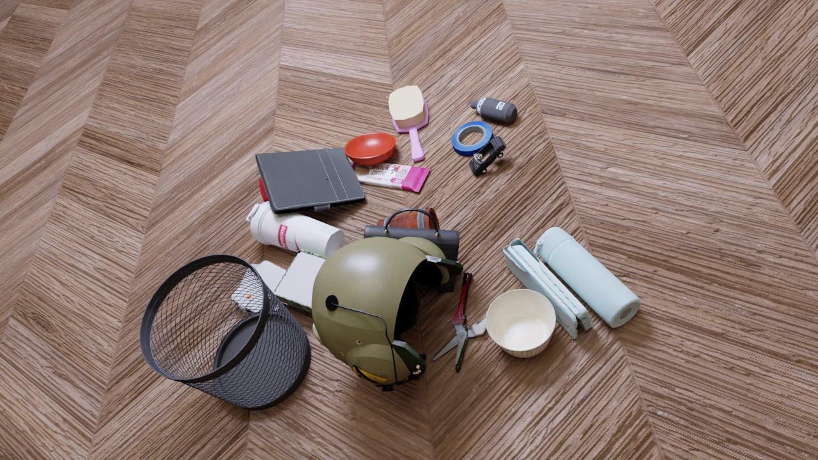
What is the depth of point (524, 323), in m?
0.958
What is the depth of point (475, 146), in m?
1.312
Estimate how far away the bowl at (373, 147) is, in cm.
136.0
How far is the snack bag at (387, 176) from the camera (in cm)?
133.1
